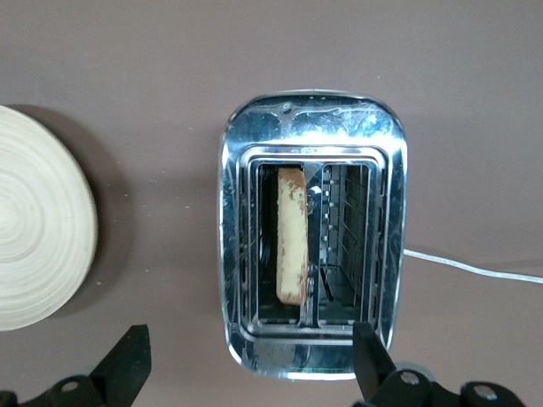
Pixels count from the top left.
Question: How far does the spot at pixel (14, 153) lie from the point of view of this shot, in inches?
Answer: About 17.3 in.

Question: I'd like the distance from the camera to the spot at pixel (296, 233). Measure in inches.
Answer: About 10.1 in.

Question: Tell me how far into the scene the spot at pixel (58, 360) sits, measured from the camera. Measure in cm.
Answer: About 51.1 cm.

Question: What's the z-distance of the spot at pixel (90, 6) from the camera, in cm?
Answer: About 42.9 cm.

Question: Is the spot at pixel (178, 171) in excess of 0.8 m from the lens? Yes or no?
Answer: No.

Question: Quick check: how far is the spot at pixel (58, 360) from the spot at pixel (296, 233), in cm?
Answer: About 47.5 cm.

